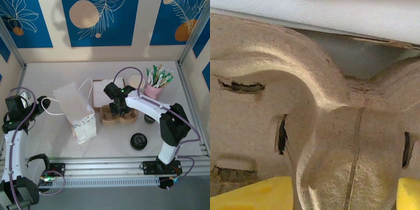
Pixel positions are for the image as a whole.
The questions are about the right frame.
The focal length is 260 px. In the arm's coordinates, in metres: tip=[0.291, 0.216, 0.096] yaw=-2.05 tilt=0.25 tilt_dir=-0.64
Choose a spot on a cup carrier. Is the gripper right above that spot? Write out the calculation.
Cup carrier: at (343, 156)
Where the gripper would land: (345, 189)
Offset right in the image ≈ -0.001 m
Offset up in the image ≈ 0.012 m
Image right, in the arm's axes = (cos(yaw), sin(yaw)) = (cos(-2.05), sin(-2.05)) = (-0.461, -0.887)
Image up, in the arm's axes = (-sin(yaw), cos(yaw)) = (0.887, -0.461)
Move = offset right × image right + offset up × image up = -0.001 × (-0.461, -0.887) + 0.012 × (0.887, -0.461) = (0.011, -0.005) m
New position = tip + move = (0.291, 0.216) + (0.011, -0.005) = (0.302, 0.211) m
Length of the move = √(0.011² + (-0.005)²) = 0.012 m
Lined up (within 0.02 m)? 0.012 < 0.02, so yes
